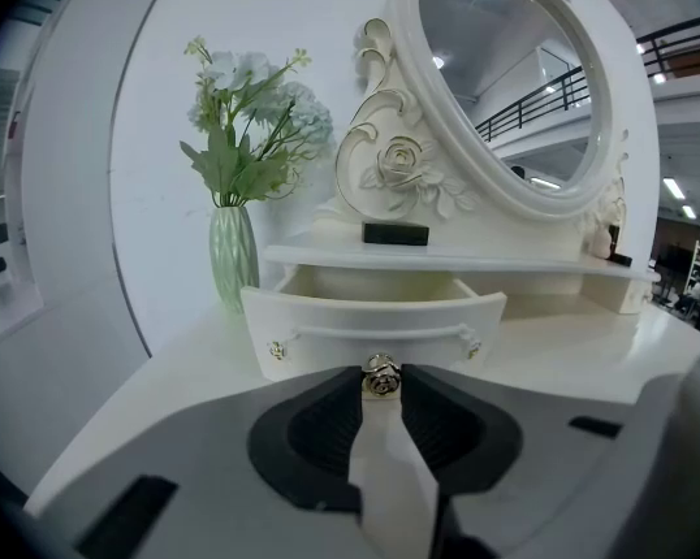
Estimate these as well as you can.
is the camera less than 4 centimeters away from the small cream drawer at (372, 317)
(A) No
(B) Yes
A
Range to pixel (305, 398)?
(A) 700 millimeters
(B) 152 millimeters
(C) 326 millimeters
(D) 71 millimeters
D
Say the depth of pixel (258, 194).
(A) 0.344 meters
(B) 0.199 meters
B
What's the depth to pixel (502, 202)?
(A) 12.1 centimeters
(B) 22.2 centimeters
B
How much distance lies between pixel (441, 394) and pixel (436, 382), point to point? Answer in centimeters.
1.0 centimeters
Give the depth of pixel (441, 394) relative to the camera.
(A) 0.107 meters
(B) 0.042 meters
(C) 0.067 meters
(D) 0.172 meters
C
